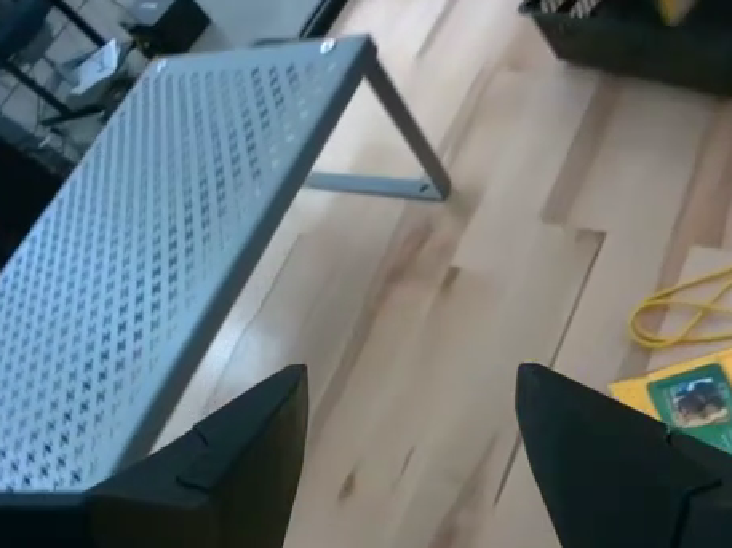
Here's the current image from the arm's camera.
If you faced the camera, which of your ears, left or right, would be nearer to the perforated stand near 45,400? -> Right.
Turning the camera which way, left or right, would succeed in moving the black basket near 705,55 toward the centre of the frame? -> Right.
